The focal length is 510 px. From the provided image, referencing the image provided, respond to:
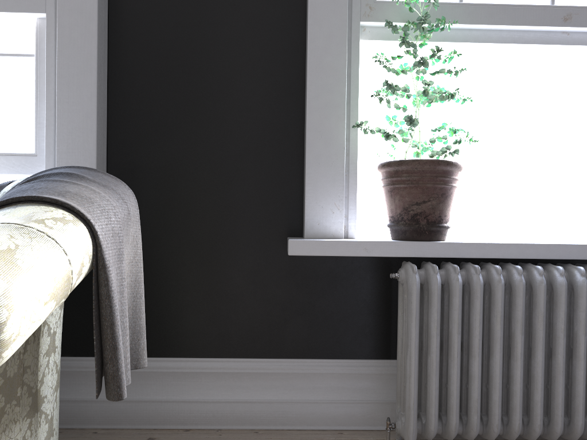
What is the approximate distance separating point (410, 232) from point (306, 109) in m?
0.72

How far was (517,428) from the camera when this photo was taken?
2.08 meters

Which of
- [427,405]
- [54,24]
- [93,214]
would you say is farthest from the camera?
[54,24]

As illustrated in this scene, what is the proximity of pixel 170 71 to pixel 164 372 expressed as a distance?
142 centimetres

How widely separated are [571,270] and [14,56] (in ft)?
8.71

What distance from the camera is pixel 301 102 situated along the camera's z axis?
242cm

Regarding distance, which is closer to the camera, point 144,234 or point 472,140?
point 472,140

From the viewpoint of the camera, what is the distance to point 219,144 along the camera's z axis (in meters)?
2.41

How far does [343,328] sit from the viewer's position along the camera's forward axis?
245cm

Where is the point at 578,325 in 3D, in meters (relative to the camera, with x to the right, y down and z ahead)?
(1.17, 0.39, 2.09)

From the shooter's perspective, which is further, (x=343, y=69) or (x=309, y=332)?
(x=309, y=332)

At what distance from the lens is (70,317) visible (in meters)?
2.41

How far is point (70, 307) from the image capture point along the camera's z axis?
7.91 feet

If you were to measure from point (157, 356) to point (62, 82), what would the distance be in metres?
1.33

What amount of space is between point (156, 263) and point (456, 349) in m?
1.40

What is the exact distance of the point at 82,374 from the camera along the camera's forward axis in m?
2.40

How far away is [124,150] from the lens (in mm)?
2401

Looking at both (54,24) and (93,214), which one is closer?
(93,214)

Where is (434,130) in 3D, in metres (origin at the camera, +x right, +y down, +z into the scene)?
(0.63, -0.44, 2.26)

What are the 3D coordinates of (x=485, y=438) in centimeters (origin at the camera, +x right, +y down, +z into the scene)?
(82, 88, 215)

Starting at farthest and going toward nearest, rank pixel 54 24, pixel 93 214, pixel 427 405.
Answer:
pixel 54 24 > pixel 427 405 > pixel 93 214

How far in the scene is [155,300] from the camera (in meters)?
2.42

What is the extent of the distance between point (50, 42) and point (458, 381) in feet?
7.53
